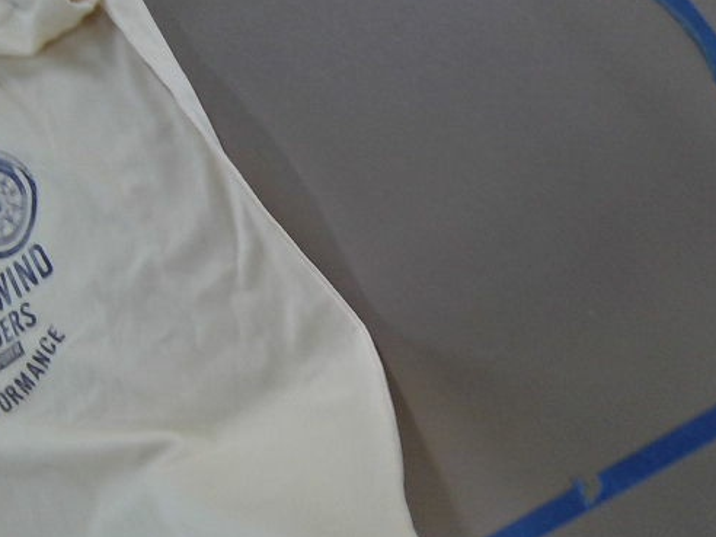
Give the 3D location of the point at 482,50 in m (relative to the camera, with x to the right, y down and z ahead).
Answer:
(0.051, -0.089, 0.276)

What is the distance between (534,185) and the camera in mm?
265

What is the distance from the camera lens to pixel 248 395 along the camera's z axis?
28.0cm

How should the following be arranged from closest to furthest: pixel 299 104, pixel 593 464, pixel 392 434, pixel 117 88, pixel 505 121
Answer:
1. pixel 392 434
2. pixel 593 464
3. pixel 505 121
4. pixel 299 104
5. pixel 117 88

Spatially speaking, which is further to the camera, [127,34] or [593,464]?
[127,34]

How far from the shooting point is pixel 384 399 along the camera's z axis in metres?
0.237

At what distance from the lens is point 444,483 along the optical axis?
0.263 metres

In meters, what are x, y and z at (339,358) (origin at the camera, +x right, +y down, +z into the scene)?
(-0.007, 0.035, 0.262)

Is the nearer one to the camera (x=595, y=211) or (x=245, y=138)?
(x=595, y=211)

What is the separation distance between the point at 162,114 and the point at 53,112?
0.189 feet

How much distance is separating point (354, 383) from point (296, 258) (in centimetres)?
6.1

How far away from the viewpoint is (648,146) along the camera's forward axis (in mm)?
255

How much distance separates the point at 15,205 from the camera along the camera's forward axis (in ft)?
1.068

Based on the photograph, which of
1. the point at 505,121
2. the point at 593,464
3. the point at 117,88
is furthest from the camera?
the point at 117,88

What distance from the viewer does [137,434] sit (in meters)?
0.291

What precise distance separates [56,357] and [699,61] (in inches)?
11.70

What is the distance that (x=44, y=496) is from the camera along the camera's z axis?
0.302 meters

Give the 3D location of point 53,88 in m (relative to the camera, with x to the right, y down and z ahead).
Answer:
(-0.144, -0.085, 0.328)

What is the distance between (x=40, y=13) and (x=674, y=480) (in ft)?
1.131

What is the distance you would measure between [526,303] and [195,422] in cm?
14.7

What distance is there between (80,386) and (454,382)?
16.8 cm

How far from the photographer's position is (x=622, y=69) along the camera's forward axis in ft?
0.854
